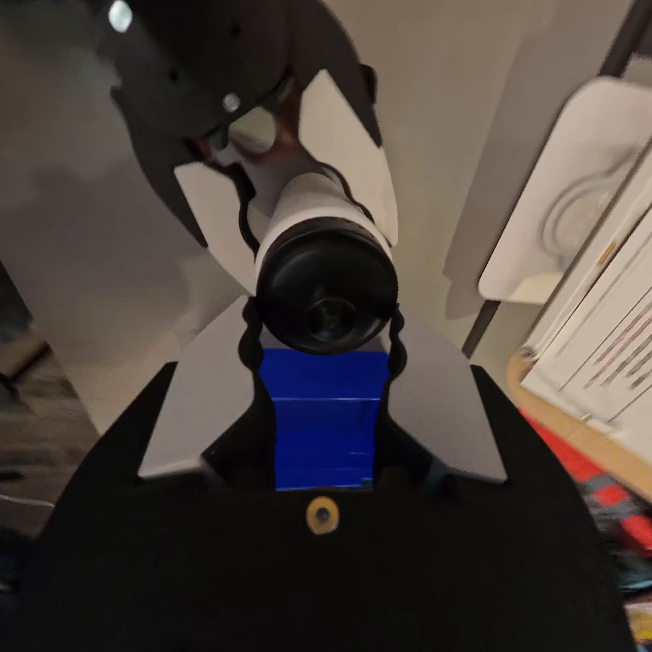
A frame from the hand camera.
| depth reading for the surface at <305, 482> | 43.4 cm |
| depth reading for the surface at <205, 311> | 34.9 cm |
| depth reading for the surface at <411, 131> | 26.2 cm |
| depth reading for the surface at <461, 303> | 38.2 cm |
